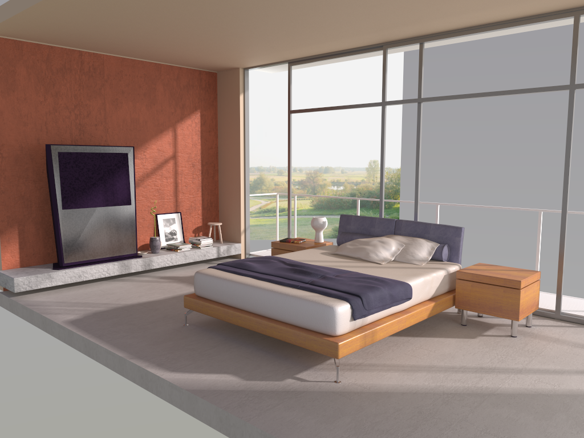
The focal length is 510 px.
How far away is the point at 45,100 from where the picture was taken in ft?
21.7

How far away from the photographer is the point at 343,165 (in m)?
25.8

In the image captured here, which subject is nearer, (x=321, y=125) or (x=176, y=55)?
(x=176, y=55)

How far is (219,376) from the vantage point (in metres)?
3.90

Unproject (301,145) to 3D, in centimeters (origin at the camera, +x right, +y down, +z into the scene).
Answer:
(47, -369, 2543)

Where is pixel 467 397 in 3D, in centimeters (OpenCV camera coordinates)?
(124, 126, 357)

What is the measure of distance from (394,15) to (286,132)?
20186 millimetres

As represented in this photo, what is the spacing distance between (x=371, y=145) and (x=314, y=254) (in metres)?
20.8

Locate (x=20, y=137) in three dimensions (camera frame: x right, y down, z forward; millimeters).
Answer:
(-3445, -1040, 6424)

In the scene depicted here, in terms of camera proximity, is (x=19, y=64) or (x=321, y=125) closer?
(x=19, y=64)

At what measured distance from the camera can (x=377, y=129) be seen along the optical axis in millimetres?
25856

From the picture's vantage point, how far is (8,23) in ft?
18.4

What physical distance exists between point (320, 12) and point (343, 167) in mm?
20817

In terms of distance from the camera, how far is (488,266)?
5278 mm

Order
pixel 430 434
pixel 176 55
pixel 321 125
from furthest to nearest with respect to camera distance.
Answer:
pixel 321 125
pixel 176 55
pixel 430 434

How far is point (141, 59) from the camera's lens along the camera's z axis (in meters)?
7.56

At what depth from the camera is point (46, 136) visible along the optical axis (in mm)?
6651

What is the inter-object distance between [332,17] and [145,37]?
94.5 inches

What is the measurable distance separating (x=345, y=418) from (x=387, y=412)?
29 cm

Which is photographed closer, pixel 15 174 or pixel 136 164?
pixel 15 174

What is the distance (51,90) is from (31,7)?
1.78 metres

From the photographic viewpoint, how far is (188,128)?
27.1ft

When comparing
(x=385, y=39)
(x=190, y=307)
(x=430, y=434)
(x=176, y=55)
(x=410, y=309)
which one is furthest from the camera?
(x=176, y=55)
